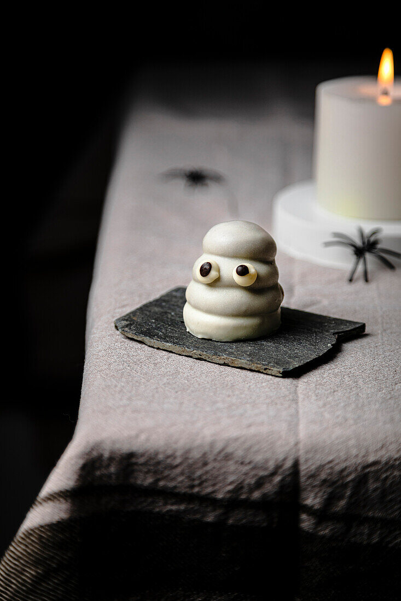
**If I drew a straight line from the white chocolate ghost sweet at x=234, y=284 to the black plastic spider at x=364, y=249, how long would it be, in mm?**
~123 millimetres.

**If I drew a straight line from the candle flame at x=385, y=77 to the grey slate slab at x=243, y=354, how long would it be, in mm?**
~204 millimetres.

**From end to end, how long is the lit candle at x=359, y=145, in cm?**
~9.4 centimetres.

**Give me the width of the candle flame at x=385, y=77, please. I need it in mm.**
~9 millimetres.

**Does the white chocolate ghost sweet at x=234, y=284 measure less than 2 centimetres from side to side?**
No.

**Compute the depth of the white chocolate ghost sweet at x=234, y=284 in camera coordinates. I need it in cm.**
~42.3 centimetres.

